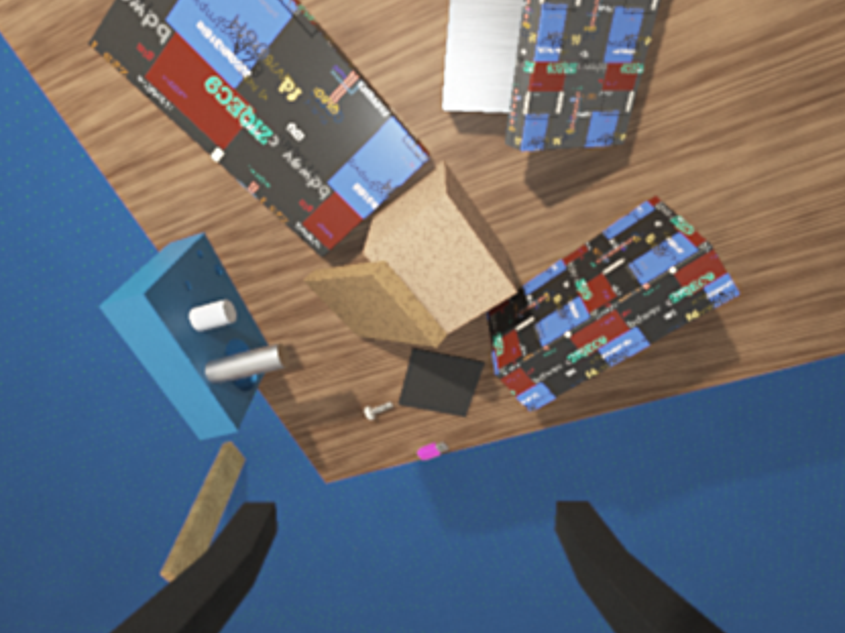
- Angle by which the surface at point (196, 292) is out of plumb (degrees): 0 degrees
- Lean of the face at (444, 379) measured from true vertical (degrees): 90 degrees
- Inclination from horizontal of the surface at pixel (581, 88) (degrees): 25 degrees
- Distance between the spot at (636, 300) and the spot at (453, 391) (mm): 236 mm
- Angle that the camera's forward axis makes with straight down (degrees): 31 degrees
